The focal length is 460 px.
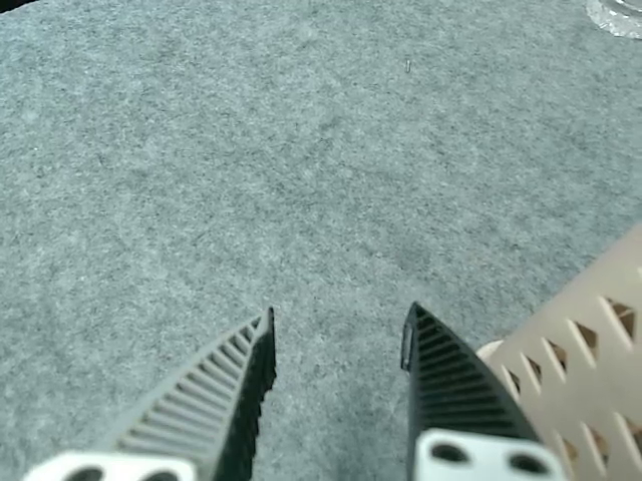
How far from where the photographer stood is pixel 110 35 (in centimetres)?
22.9

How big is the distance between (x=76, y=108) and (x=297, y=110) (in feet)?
0.33

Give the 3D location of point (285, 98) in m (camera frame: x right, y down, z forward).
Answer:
(-0.012, -0.068, 0.226)

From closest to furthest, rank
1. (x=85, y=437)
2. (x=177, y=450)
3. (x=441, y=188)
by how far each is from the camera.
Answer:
1. (x=177, y=450)
2. (x=85, y=437)
3. (x=441, y=188)

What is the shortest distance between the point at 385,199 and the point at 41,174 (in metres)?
0.15

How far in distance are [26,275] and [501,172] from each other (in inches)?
8.22

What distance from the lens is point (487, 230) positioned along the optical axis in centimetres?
20.5

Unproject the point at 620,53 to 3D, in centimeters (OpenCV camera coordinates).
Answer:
(19.1, -11.3, 28.0)

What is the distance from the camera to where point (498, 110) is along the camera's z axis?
0.24 metres

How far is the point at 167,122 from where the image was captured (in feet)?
0.69

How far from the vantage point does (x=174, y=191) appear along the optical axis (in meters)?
0.19

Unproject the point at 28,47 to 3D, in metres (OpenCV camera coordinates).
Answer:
(-0.134, -0.090, 0.218)

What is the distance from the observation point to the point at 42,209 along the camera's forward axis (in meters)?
0.18

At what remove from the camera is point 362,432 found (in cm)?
16.3

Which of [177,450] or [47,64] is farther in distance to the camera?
[47,64]

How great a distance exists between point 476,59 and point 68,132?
214mm

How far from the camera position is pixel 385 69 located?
24.4 centimetres

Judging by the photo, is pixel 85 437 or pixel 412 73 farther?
pixel 412 73

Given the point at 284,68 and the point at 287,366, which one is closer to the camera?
the point at 287,366

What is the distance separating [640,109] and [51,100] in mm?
307

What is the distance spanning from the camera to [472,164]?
22.1 centimetres

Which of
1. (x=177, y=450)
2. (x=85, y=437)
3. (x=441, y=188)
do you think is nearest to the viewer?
(x=177, y=450)

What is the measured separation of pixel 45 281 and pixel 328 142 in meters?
0.13
